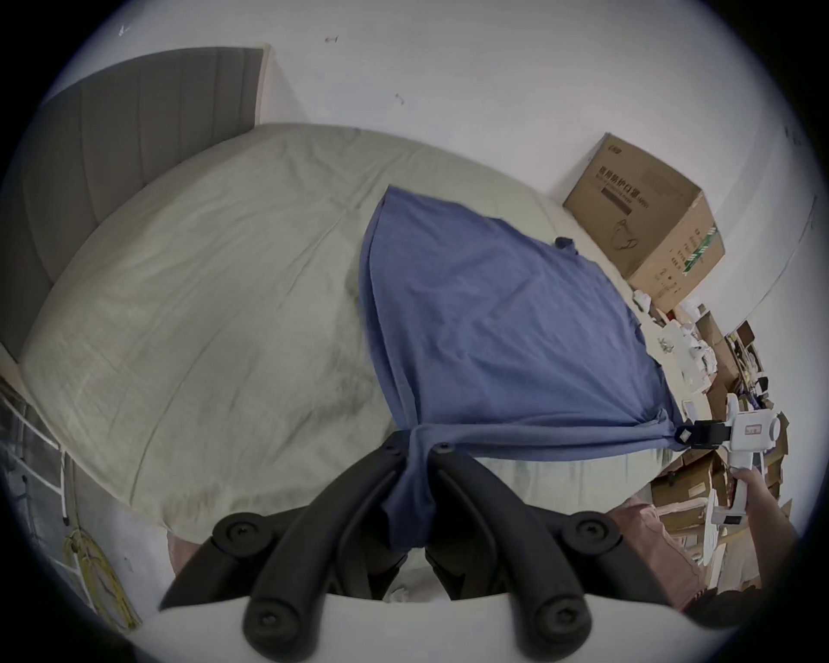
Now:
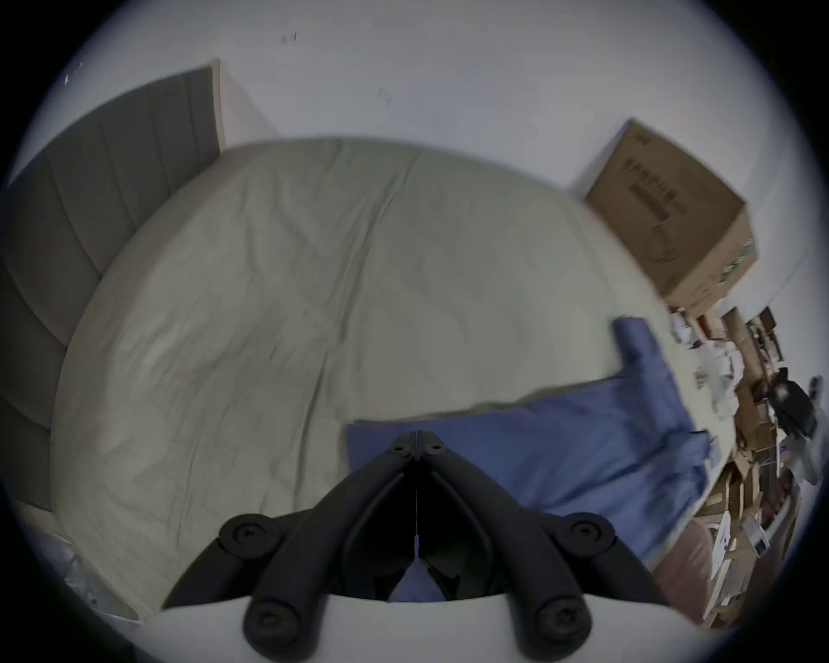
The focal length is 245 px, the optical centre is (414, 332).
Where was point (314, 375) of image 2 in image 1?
[336, 213]
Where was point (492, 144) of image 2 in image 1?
[482, 151]
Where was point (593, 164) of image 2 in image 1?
[570, 174]
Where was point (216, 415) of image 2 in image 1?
[259, 222]
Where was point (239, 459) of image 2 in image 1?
[269, 240]
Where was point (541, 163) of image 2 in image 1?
[523, 170]
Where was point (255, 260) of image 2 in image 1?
[300, 171]
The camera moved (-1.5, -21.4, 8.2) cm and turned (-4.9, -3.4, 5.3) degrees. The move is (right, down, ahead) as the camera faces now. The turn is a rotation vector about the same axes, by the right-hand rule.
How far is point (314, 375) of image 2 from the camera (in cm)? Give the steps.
Same point in image 1: (336, 213)
Lens distortion: too large to triangulate
Depth ≈ 20.6 cm
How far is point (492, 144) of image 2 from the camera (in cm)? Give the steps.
Same point in image 1: (482, 151)
Lens distortion: too large to triangulate
Depth ≈ 68.6 cm
